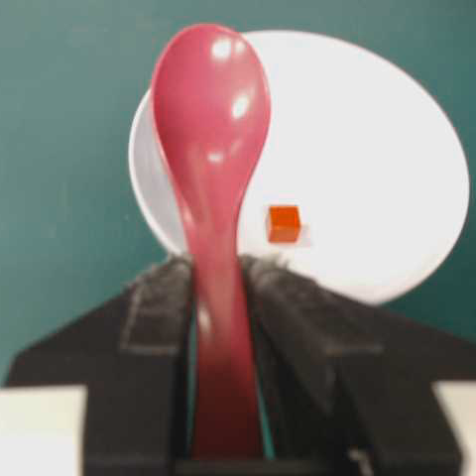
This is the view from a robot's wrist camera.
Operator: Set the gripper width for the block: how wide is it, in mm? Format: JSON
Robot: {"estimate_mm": 17}
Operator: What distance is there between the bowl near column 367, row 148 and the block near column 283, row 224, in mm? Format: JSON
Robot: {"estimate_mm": 66}
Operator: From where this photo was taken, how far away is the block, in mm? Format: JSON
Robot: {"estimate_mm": 323}
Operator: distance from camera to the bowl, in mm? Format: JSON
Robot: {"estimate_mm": 341}
